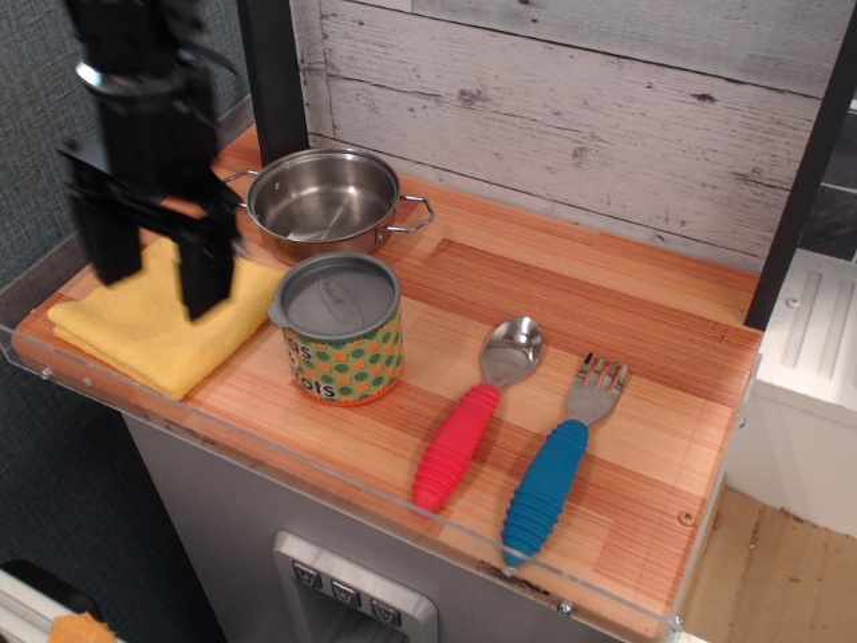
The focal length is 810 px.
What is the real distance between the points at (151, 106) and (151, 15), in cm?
3.6
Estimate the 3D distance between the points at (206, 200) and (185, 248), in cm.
2.5
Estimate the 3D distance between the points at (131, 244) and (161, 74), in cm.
10.5
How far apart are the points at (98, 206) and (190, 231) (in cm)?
6.0
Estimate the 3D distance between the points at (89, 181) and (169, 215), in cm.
4.7
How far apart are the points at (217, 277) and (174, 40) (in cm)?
10.8
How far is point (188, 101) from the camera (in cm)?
35.3
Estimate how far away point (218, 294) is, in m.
0.390
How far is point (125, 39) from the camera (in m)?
0.320
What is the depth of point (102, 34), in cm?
31.9
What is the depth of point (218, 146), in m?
0.381
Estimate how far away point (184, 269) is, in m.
0.364
